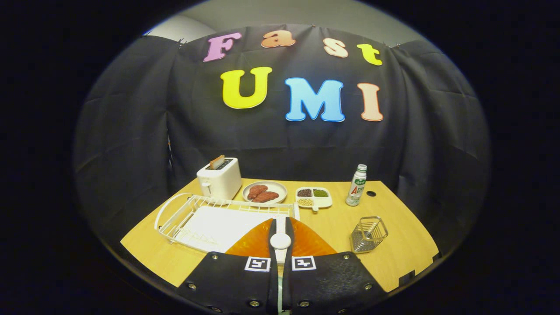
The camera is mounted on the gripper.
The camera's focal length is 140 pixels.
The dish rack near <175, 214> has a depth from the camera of 340mm.
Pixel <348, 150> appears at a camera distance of 842mm.
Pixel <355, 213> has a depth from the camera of 473mm.
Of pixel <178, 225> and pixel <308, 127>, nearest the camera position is pixel <178, 225>.
